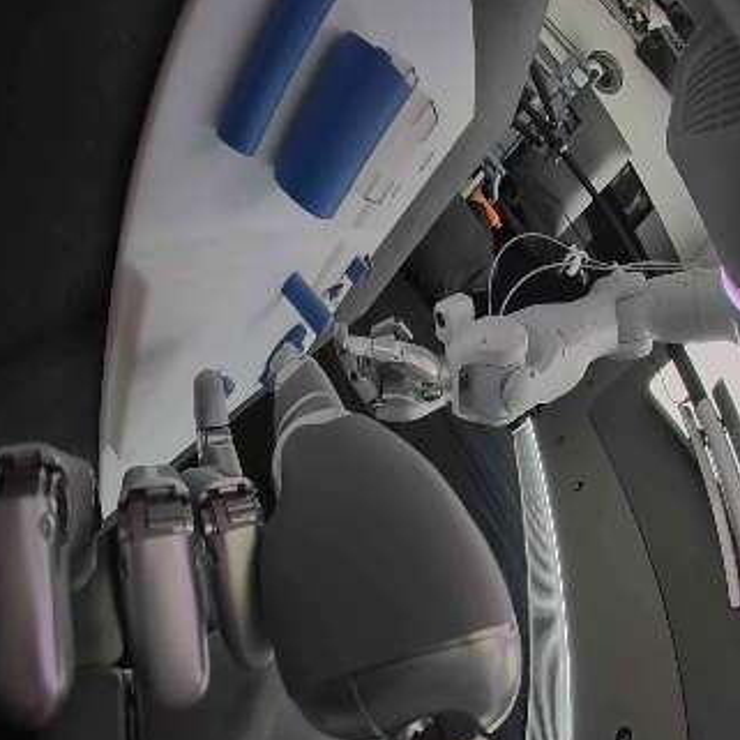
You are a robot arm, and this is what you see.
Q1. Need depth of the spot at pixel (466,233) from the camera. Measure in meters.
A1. Looks like 1.417 meters.

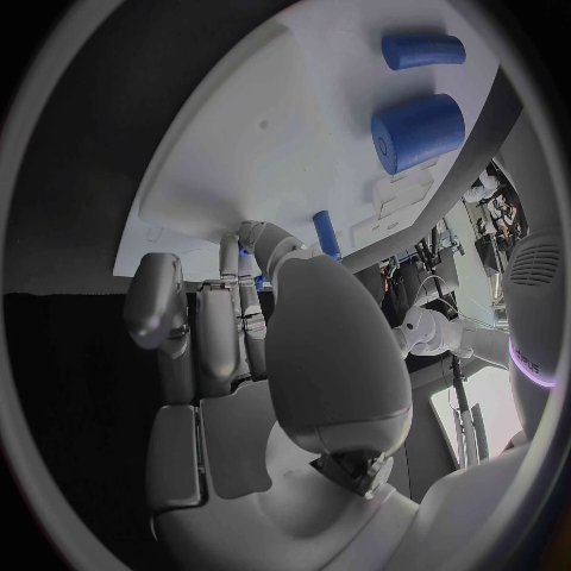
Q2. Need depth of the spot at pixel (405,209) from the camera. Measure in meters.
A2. Looks like 0.199 meters.

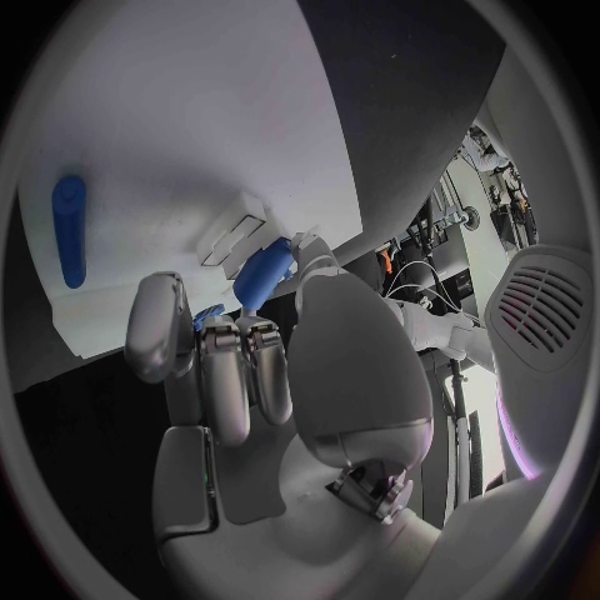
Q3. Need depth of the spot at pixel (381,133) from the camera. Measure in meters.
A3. Looks like 0.090 meters.

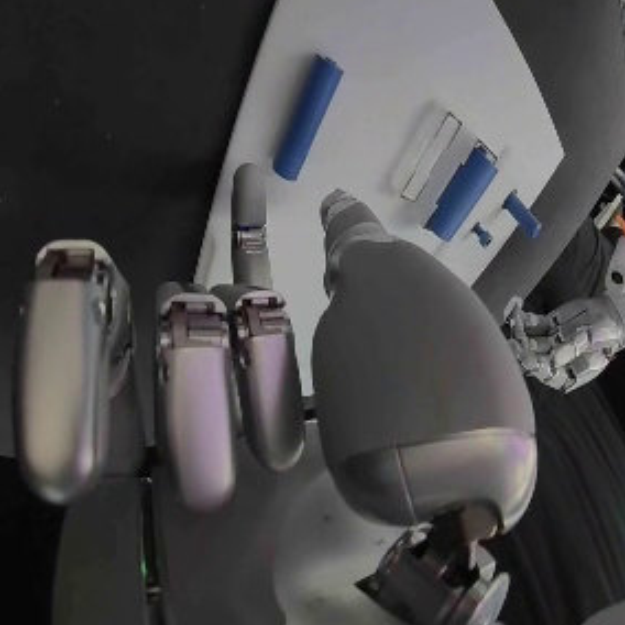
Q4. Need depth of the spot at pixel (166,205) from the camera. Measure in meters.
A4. Looks like 0.142 meters.

